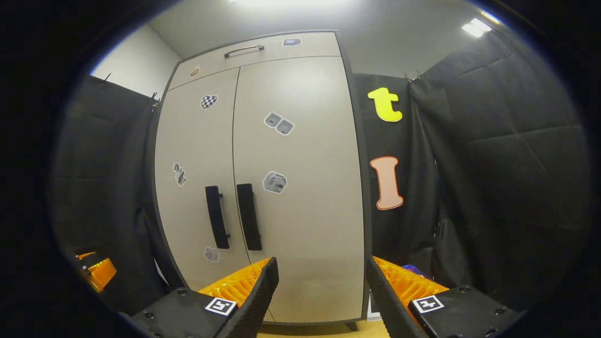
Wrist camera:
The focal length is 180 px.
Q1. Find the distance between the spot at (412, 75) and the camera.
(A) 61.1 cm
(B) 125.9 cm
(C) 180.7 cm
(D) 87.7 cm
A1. D

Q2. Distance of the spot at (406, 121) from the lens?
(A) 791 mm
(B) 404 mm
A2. A

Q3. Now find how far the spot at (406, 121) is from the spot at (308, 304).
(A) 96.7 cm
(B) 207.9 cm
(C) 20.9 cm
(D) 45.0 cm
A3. A

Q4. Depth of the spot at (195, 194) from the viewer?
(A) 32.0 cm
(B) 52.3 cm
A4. A

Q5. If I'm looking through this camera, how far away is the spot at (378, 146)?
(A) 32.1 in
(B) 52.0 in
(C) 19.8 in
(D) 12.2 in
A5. A

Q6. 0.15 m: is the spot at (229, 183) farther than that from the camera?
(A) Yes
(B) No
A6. A

